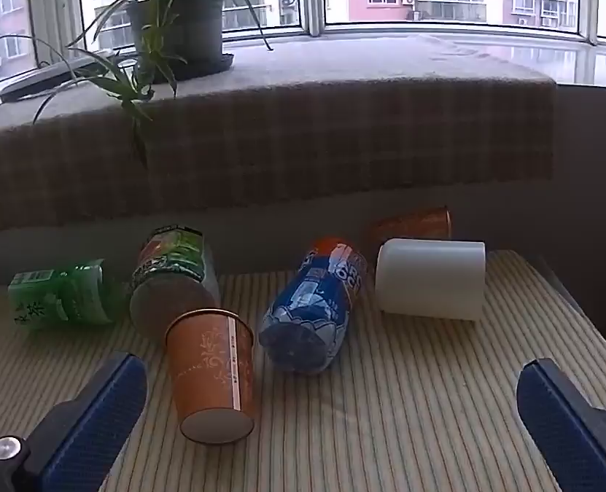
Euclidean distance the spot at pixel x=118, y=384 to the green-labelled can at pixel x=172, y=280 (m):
0.278
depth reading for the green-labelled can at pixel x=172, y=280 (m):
0.367
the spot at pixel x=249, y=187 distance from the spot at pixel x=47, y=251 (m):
0.288
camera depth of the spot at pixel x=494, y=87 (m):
0.457
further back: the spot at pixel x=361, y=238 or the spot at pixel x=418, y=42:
spot at pixel x=418, y=42
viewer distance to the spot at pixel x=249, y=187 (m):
0.497
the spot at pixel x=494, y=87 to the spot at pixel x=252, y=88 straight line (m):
0.273
